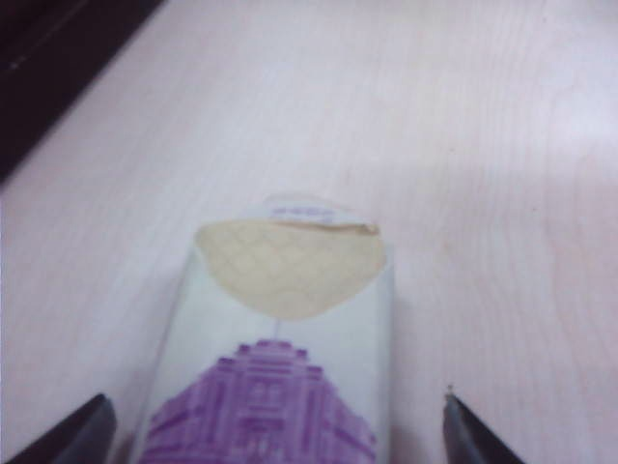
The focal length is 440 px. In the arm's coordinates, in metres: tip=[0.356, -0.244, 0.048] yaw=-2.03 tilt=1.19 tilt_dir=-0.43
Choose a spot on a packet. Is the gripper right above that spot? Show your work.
Packet: pixel (274, 366)
Going straight down, the gripper lands at: (274, 408)
Offset right in the picture ≈ 0.001 m
Offset up in the picture ≈ 0.005 m
Picture right, in the arm's axes = (cos(yaw), sin(yaw)) = (cos(-2.03), sin(-2.03)) = (-0.443, -0.896)
Picture up, in the arm's axes = (-sin(yaw), cos(yaw)) = (0.896, -0.443)
Move = offset right · picture right + offset up · picture up = 0.001 · (-0.443, -0.896) + 0.005 · (0.896, -0.443) = (0.004, -0.003) m
Goal = tip + move = (0.356, -0.244) + (0.004, -0.003) = (0.360, -0.247) m
Length of the move = √(0.004² + (-0.003)²) = 0.005 m
Lined up (within 0.02 m)? 0.005 < 0.02, so yes
